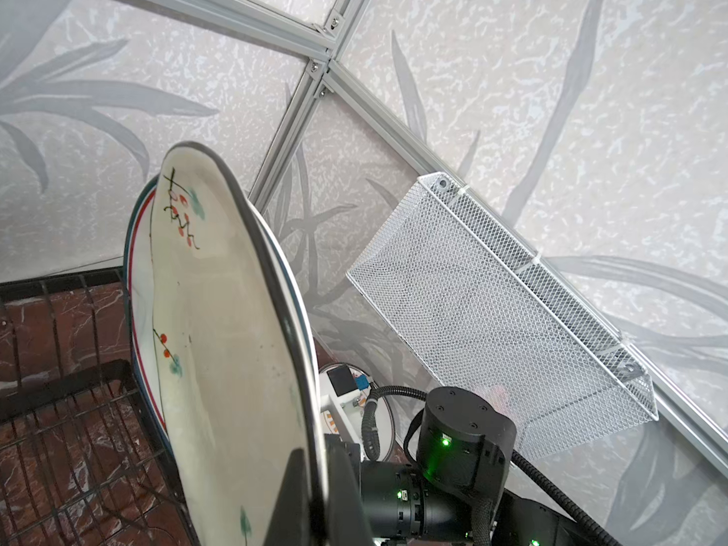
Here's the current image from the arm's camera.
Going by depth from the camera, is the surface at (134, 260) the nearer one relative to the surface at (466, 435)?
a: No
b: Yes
b

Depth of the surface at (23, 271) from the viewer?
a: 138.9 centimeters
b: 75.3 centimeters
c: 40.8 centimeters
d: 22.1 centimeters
c

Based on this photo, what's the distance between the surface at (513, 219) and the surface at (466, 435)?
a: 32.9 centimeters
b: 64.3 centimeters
a

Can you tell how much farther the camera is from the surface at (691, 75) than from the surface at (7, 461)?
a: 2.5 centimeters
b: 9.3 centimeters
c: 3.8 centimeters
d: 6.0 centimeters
b

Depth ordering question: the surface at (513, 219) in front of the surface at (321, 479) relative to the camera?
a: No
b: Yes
a

